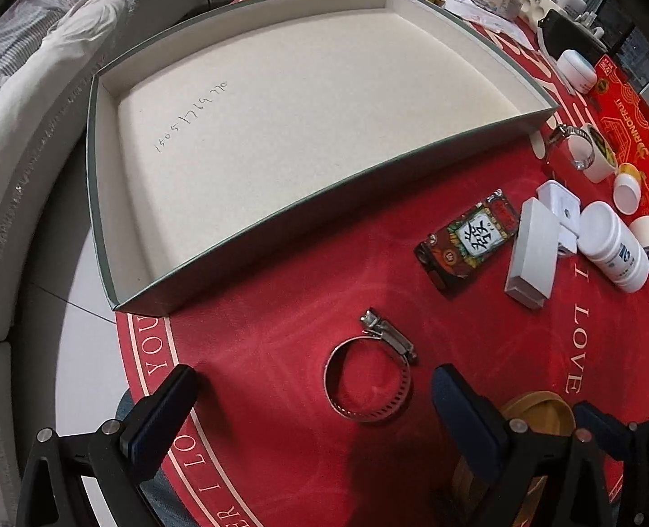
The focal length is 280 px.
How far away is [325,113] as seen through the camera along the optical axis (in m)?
0.135

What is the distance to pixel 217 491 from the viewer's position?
0.088 metres

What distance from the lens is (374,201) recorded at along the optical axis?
0.121 m

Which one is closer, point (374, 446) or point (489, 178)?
point (374, 446)

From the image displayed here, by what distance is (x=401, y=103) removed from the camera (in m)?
0.139

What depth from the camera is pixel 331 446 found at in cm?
9.7

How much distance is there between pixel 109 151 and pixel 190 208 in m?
0.073

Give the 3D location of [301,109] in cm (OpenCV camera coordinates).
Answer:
(-1.2, -8.6, 13.6)

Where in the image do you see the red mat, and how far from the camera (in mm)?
(285, 273), 114 mm

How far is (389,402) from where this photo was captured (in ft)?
0.336

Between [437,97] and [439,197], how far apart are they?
0.255 feet

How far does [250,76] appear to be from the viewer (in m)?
0.145

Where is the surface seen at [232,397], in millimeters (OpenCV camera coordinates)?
(-38, 55, 102)

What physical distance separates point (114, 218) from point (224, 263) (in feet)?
0.214

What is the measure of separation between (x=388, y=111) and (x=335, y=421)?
0.515ft

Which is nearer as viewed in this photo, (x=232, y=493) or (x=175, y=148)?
(x=232, y=493)

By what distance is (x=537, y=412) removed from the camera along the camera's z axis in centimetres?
8.8

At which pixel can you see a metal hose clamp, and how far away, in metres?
(368, 377), 0.105 metres

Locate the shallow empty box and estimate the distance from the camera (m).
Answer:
(303, 129), 0.132 m

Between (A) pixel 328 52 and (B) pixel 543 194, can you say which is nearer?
(B) pixel 543 194
